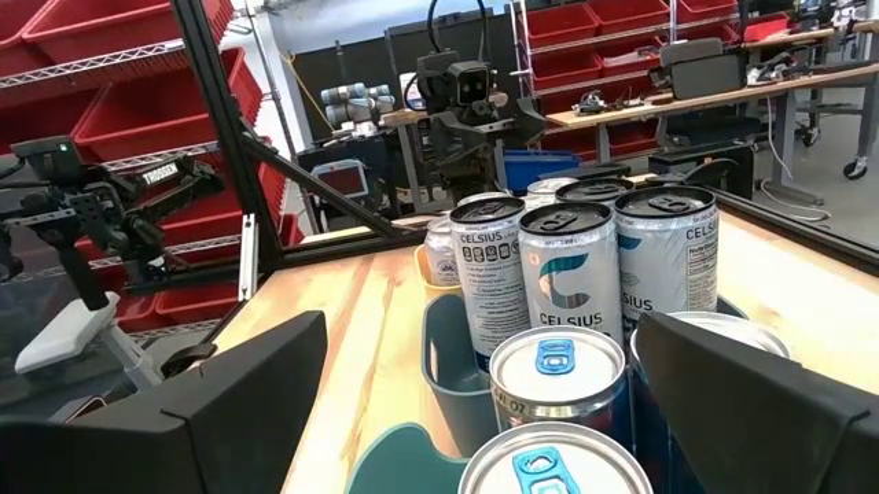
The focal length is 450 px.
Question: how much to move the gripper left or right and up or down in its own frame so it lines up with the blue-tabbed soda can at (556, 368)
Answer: Move the gripper 0.035 metres to the right and 0.049 metres down.

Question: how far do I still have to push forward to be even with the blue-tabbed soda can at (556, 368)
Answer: Around 0.051 metres to go.

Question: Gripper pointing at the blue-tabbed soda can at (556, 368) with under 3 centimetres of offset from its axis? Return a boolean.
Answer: False

